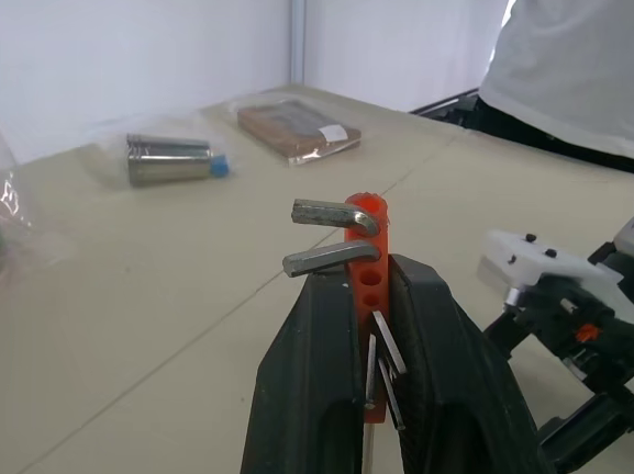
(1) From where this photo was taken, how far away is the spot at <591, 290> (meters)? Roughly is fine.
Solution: 0.18 m
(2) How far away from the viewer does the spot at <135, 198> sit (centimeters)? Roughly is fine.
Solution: 50 cm
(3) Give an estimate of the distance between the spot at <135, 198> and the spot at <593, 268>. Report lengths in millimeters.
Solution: 460 mm
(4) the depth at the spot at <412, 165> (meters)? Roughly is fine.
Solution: 0.64 m
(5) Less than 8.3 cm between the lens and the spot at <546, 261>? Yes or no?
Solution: no
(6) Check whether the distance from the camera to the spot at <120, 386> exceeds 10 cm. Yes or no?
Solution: yes
